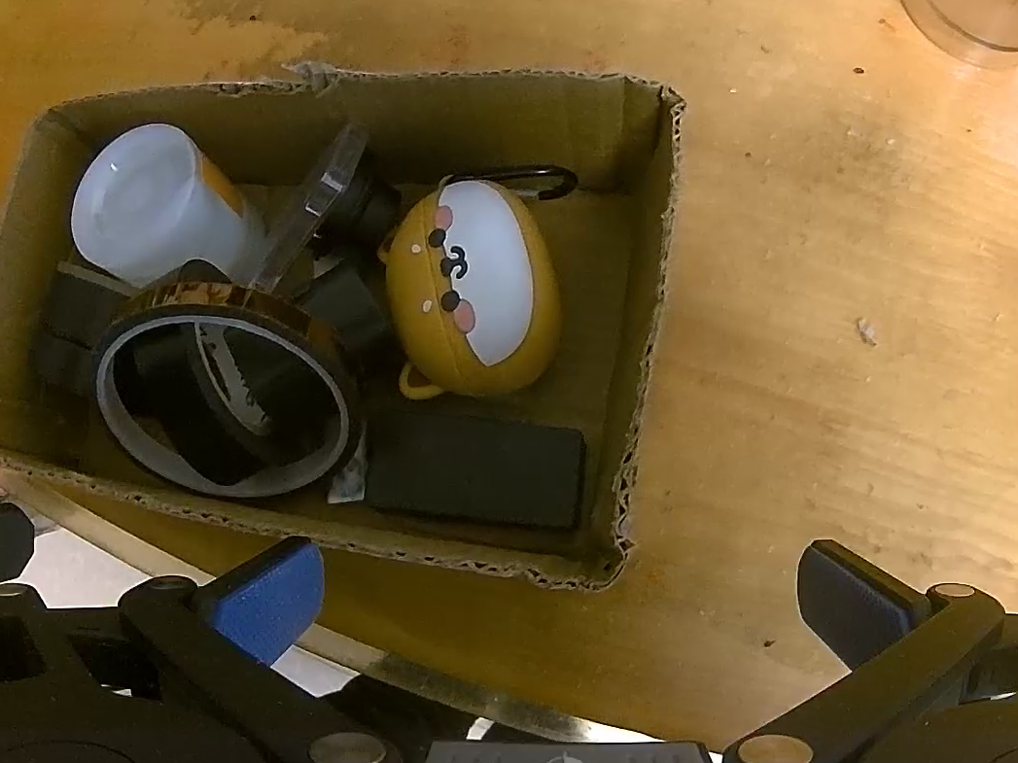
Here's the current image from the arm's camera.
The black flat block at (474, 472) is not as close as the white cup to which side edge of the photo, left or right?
left
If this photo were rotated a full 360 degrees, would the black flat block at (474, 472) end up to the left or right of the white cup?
right
